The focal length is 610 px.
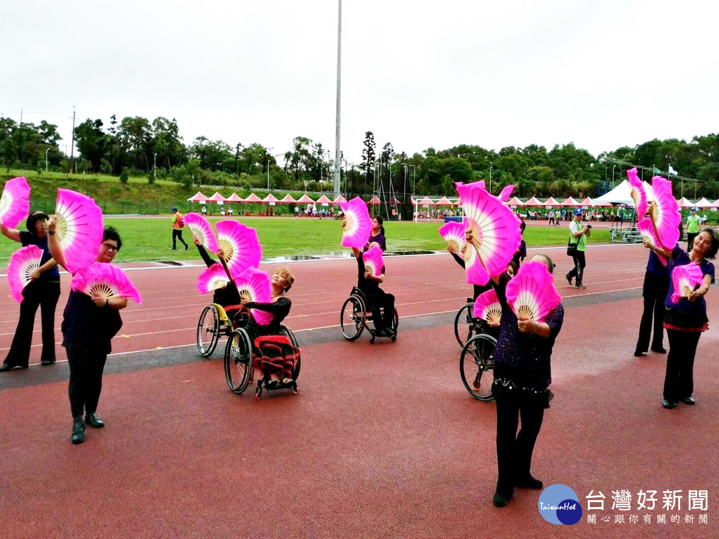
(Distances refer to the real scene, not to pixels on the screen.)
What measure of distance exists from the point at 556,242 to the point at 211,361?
87.5 feet

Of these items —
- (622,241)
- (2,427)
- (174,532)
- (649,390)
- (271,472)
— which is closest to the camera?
(174,532)

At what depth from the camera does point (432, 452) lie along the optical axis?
4.97m

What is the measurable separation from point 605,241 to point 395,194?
27.7 m

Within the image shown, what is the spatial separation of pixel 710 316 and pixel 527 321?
938cm

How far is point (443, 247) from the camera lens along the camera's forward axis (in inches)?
1096

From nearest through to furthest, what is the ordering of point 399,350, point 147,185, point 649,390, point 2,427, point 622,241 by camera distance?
point 2,427 → point 649,390 → point 399,350 → point 622,241 → point 147,185

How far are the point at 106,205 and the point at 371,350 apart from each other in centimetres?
6082

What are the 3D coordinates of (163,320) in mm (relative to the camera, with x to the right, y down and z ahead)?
(-3376, 884, 10500)

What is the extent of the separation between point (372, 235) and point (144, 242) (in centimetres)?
2007

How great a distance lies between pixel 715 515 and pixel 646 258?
23.1 meters

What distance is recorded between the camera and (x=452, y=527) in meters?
3.80

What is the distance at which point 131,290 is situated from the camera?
5.11 m

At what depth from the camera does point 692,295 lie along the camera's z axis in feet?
18.8

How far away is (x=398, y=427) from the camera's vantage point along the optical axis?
5.51 meters

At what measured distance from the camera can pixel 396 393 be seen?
6.56 m

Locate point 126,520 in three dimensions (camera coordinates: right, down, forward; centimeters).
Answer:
(-148, 159, 385)

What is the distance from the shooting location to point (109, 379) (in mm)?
6938

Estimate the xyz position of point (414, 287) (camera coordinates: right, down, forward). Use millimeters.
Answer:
(1359, 448, 14914)

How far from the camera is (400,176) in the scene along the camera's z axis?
208ft

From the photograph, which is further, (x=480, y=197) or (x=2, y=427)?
(x=2, y=427)

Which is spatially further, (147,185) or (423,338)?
(147,185)

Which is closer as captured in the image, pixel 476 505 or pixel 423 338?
pixel 476 505
